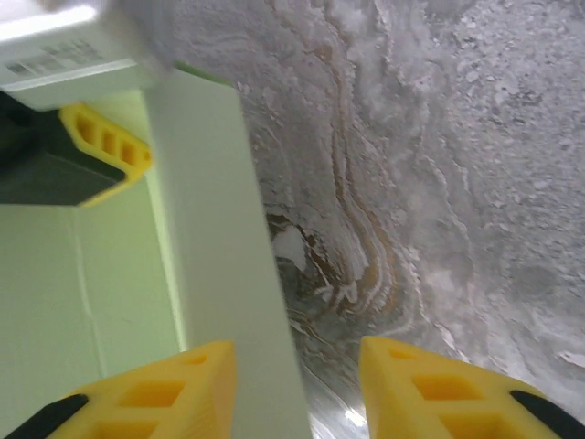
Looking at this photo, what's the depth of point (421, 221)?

Approximately 5.5 inches.

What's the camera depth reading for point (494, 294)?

4.9 inches from the camera.

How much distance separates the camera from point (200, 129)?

It's 4.6 inches away.

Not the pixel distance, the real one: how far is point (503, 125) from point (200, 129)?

Approximately 4.1 inches.

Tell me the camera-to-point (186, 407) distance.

The camera is 2.4 inches from point (186, 407).

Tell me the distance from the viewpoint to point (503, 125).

It's 4.9 inches away.

